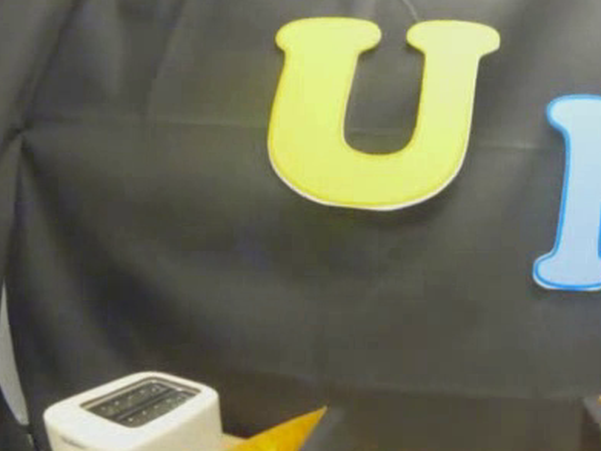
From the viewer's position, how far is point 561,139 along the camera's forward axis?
64.7 centimetres

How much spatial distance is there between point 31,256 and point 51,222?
0.296 feet

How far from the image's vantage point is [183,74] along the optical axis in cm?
83.7

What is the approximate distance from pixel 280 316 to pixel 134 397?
0.281 metres

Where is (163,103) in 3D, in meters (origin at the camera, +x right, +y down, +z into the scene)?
(-0.255, -0.235, 0.837)

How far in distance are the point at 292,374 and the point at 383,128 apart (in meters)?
0.459

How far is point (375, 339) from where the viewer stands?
2.347ft

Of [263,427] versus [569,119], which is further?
[263,427]

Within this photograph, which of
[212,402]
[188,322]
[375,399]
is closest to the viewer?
[212,402]

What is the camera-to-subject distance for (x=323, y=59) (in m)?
0.764

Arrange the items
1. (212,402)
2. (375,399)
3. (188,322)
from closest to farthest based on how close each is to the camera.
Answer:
(212,402) < (375,399) < (188,322)

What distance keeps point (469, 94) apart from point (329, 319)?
1.452ft

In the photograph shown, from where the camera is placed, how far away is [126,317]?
83.5 centimetres

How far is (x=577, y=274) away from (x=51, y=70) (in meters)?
1.091

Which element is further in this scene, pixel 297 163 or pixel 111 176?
pixel 111 176

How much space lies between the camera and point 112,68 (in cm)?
88.0

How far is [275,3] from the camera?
0.817 m

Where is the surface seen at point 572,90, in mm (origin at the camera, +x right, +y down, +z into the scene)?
(411, -241, 647)

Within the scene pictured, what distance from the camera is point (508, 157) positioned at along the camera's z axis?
0.669 meters

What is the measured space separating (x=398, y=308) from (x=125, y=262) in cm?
47.8

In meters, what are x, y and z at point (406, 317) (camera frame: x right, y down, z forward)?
(0.151, 0.156, 0.703)

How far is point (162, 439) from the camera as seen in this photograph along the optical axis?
0.494 metres

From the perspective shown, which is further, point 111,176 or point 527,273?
point 111,176
